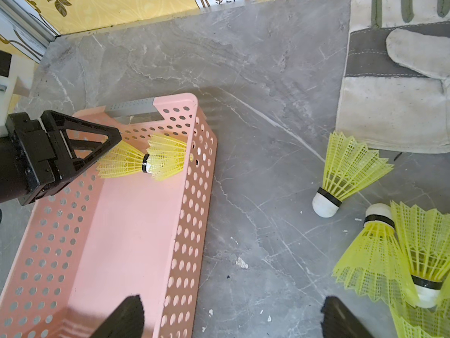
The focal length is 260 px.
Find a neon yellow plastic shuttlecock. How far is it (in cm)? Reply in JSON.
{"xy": [436, 235], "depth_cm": 20.4}
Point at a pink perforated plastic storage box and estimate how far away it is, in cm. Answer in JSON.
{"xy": [112, 242], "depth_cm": 36.6}
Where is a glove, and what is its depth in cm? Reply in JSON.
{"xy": [413, 36], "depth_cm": 32.2}
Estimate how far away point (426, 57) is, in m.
0.305
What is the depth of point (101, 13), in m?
0.595
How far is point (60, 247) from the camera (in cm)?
34.7
